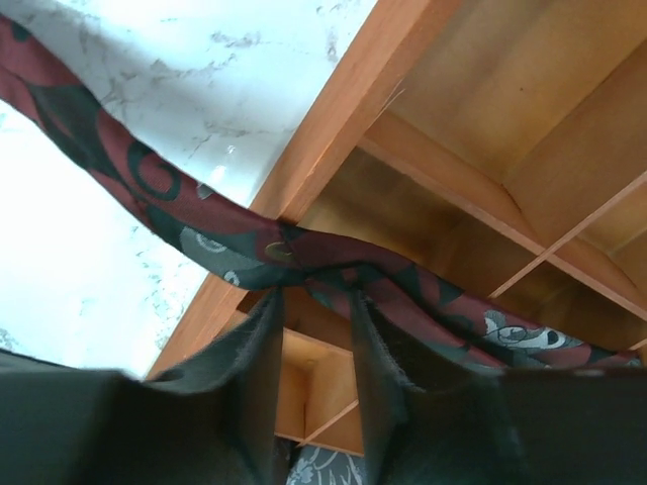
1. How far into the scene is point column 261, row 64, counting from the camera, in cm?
14.1 cm
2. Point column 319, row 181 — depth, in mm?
116 mm
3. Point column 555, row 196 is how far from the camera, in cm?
14.4 cm
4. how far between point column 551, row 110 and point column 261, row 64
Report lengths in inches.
4.4 in
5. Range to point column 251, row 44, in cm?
13.7 cm
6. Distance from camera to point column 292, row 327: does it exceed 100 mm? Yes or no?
Yes
